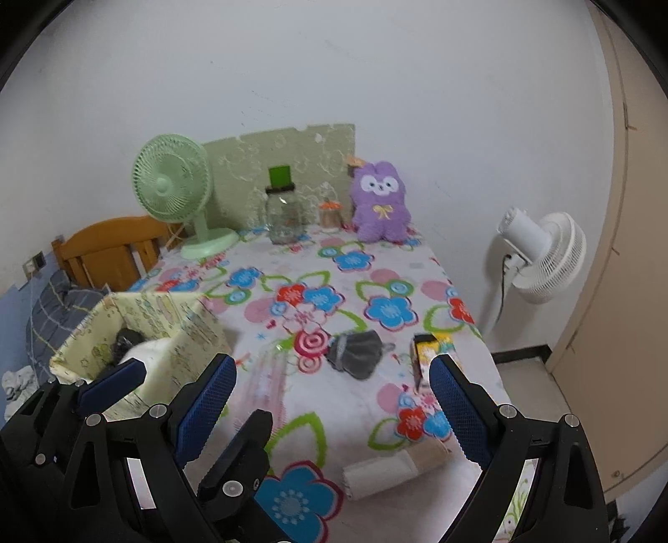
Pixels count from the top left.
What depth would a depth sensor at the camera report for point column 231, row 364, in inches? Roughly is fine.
4 inches.
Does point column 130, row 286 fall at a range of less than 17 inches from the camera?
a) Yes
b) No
b
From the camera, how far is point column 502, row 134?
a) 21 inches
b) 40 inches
a
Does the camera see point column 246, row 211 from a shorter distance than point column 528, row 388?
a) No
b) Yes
b
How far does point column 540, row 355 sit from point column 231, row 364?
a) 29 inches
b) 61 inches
b
